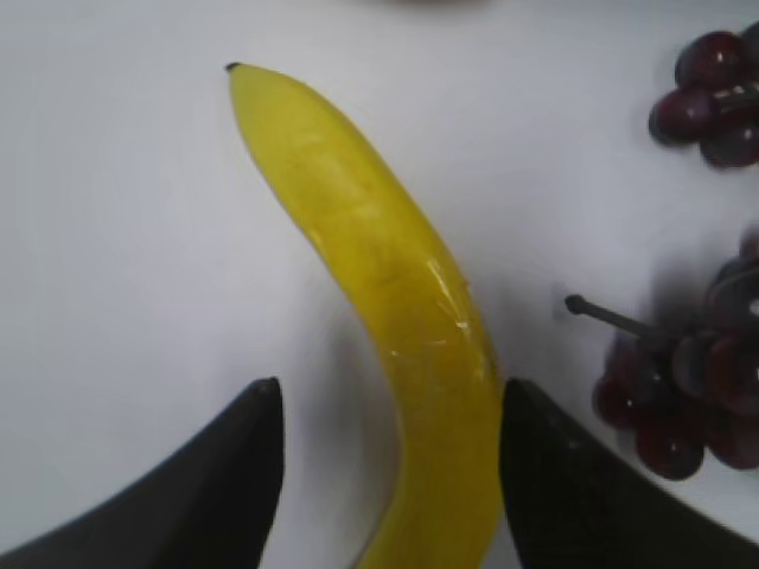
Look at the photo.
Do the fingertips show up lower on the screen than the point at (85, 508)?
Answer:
No.
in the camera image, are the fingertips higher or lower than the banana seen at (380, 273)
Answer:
Lower.
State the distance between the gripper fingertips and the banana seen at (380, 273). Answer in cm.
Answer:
About 3.5 cm.
